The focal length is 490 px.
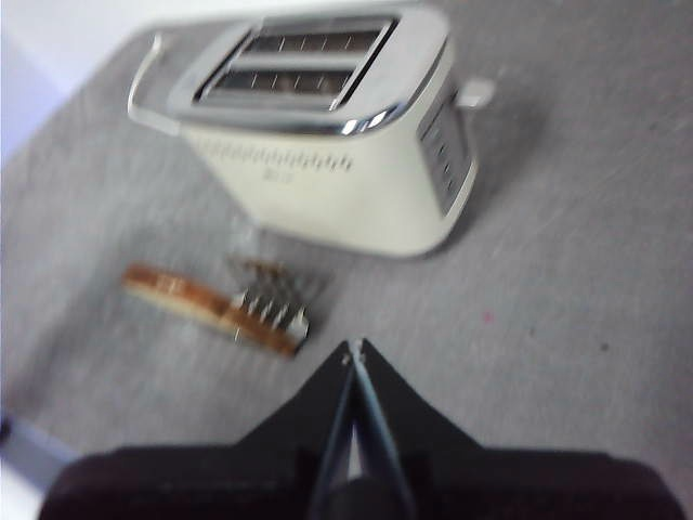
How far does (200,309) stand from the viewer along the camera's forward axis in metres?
0.37

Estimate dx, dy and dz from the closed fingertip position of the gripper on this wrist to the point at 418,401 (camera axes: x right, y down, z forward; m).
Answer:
(0.011, -0.001, -0.027)

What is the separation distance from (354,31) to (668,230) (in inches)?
12.22

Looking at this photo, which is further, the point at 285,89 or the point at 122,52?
the point at 122,52

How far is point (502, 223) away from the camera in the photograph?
47.0 centimetres

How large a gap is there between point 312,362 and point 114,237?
0.37 m

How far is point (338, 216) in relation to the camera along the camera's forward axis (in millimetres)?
444

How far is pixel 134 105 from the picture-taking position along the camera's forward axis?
2.757 ft

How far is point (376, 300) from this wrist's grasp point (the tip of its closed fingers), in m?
0.34

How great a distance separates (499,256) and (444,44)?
19.0 cm

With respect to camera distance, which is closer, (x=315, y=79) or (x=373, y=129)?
(x=373, y=129)

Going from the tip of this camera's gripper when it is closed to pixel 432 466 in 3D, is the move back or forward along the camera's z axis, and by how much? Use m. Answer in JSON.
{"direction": "back", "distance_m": 0.066}

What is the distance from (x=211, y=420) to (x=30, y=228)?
0.49 meters

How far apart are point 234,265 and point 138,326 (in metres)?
0.13

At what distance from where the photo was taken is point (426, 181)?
15.65 inches

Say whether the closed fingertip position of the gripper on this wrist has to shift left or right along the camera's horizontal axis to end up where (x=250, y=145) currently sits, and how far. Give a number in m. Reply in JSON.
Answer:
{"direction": "left", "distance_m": 0.088}

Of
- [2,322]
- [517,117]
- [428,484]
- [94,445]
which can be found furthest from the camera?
[2,322]

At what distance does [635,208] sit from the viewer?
434 mm

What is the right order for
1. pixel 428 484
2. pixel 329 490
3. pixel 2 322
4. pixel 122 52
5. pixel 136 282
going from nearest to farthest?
pixel 428 484, pixel 329 490, pixel 136 282, pixel 2 322, pixel 122 52

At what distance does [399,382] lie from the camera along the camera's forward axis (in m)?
0.10

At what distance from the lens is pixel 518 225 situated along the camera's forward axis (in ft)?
1.52

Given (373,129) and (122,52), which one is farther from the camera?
(122,52)

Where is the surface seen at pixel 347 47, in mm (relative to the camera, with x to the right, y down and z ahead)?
(-7, -171, 395)

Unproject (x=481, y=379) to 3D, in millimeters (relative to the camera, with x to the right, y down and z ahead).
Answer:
(101, 97, 392)

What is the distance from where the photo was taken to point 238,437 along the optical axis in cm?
43.1

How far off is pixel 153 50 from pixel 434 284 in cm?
79.2

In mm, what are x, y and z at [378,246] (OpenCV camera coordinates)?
(22, -11, 463)
